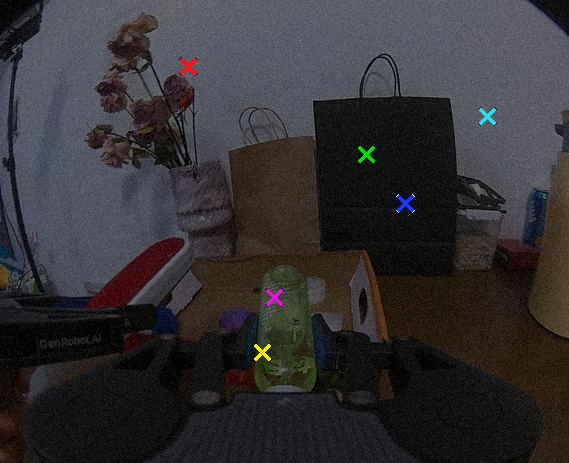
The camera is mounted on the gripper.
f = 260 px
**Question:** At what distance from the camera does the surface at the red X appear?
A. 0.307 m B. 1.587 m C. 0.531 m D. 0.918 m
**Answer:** C.

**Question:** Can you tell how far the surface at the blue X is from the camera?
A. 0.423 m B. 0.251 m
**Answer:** A.

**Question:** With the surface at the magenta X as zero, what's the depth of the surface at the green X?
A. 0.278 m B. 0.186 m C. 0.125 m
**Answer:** A.

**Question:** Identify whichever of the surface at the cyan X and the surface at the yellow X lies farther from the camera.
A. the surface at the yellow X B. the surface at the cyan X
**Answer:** B.

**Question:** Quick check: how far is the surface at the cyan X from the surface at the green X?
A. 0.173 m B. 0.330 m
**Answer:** B.

